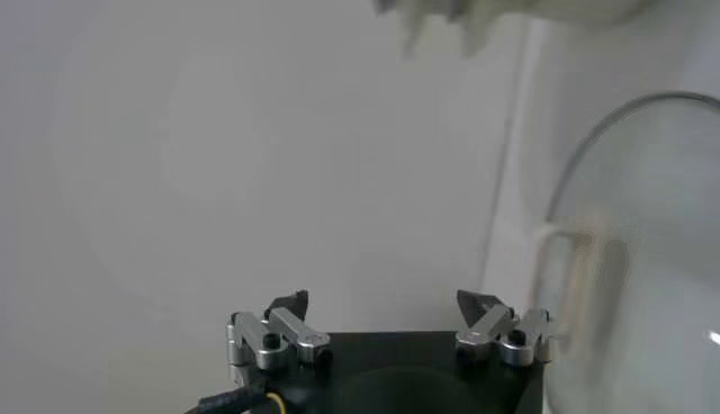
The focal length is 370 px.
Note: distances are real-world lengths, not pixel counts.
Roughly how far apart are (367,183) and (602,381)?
46.3 centimetres

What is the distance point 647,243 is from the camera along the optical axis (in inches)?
10.11

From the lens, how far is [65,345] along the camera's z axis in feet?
2.642

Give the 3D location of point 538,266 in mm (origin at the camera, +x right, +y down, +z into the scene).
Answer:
(203, 65, 428)

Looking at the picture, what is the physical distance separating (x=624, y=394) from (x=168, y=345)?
813mm

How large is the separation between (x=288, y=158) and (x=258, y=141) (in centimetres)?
6.4

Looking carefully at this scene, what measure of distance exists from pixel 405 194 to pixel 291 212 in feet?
0.706

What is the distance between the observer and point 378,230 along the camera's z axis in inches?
27.01

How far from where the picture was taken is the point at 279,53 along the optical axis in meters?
0.642

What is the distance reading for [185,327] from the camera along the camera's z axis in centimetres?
77.0

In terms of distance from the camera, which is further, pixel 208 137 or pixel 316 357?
pixel 208 137

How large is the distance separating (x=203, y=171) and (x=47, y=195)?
338 mm

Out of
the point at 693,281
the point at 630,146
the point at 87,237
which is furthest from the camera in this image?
the point at 87,237

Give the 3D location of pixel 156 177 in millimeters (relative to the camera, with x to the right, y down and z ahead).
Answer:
(-399, -64, 710)

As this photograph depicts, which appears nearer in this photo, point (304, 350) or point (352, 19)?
point (304, 350)

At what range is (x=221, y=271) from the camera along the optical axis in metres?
0.736

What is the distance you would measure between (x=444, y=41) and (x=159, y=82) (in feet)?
1.691

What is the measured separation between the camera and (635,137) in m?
0.285

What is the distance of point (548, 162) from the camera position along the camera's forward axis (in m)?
0.451

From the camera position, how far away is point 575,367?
12.71 inches

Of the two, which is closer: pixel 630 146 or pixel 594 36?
pixel 630 146

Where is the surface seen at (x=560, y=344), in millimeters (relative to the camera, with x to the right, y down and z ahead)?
(187, 127, 347)

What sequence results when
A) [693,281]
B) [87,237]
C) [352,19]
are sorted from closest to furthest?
[693,281] → [352,19] → [87,237]
